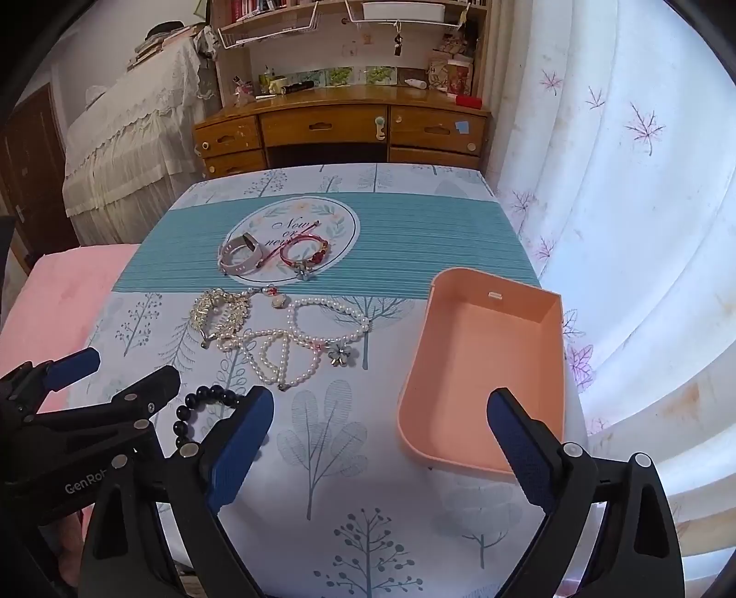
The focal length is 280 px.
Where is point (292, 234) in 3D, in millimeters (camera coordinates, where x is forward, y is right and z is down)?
(374, -124, -115)

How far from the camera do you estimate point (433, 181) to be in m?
0.475

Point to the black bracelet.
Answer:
[203, 405]

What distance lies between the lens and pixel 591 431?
288mm

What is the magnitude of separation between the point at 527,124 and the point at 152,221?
5.544ft

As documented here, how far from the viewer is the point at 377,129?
84.2 cm

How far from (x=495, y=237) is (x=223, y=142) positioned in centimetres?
114.6

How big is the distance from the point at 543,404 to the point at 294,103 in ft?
3.706

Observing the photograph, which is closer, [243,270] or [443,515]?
[443,515]

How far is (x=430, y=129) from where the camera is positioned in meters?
0.817

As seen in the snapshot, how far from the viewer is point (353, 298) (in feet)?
0.993

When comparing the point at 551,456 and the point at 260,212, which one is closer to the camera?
the point at 551,456

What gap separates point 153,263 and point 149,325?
5.70 inches

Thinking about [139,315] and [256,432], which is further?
[139,315]

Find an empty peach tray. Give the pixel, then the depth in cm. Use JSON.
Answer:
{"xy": [483, 368], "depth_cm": 24.8}

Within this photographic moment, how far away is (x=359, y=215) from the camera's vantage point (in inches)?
15.73

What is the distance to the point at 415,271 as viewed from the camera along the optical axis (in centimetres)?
32.8

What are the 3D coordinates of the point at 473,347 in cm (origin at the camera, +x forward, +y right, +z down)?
(26.2, 9.0, 3.0)

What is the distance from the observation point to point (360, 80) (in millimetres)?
1070
